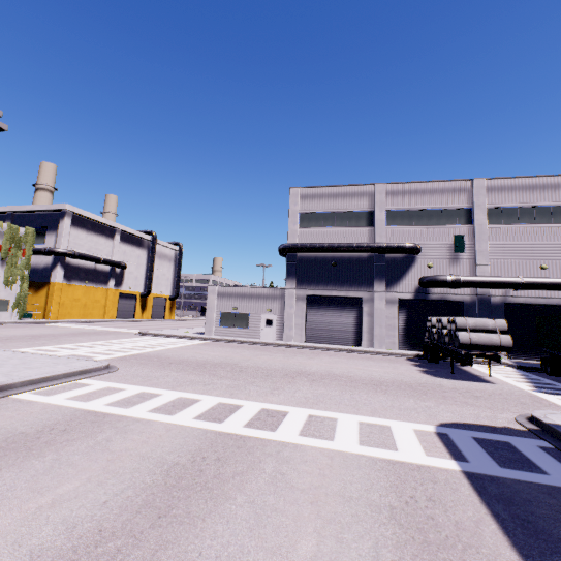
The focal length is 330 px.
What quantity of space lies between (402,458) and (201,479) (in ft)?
13.8

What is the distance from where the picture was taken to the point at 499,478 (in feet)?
22.1

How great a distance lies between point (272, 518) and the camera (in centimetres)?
490

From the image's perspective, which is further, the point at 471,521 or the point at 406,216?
the point at 406,216

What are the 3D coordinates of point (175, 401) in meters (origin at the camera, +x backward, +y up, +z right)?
(-10.30, -3.71, -3.28)

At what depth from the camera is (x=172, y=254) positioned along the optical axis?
7105 cm

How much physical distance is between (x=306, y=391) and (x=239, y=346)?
14704mm

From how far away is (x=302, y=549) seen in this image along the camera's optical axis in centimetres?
433

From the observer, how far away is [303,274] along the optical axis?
104ft

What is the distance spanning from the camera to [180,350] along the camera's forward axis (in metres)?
22.1

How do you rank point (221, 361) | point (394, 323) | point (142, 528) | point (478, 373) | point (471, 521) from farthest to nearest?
point (394, 323), point (478, 373), point (221, 361), point (471, 521), point (142, 528)

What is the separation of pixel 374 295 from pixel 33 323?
37683mm

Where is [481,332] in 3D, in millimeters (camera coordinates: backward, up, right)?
(-17631, -2579, 10233)

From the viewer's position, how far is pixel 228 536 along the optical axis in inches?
175

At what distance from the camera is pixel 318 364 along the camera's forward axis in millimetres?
20054

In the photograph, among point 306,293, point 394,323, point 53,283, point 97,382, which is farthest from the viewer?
point 53,283

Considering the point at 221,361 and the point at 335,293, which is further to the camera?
the point at 335,293

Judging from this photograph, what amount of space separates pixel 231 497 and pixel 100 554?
6.36 feet

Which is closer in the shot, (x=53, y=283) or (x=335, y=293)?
(x=335, y=293)

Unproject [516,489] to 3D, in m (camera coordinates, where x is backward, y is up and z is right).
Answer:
(-6.38, -3.71, 4.19)

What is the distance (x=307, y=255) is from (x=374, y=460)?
25.3m

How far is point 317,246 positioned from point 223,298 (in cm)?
1067

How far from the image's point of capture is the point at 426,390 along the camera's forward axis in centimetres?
1461
